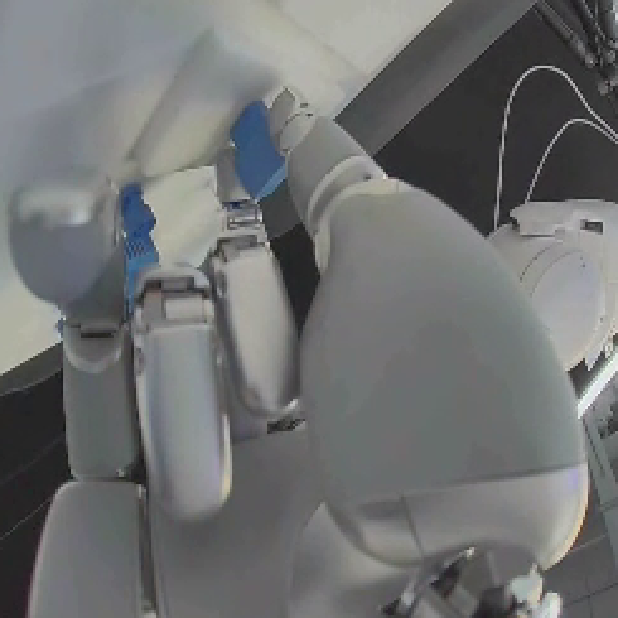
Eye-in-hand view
Input: Say which is nearer to the lens: the point at [253, 11] or the point at [185, 162].
Output: The point at [253, 11] sits closer.
Input: distance from the point at [81, 147] to the point at [170, 11]?
Output: About 0.043 m.
Input: does the point at [187, 66] exceed 0.04 m in distance from the camera
Output: Yes.
Input: camera to the point at [170, 11] distance pls
Output: That's 0.067 m.
Input: I need to know: is the point at [23, 324] nearer the camera than the point at [81, 147] is?
Output: No.
Input: Distance of the point at [187, 66] relative to the point at [167, 92]?
Output: Looks like 0.010 m.
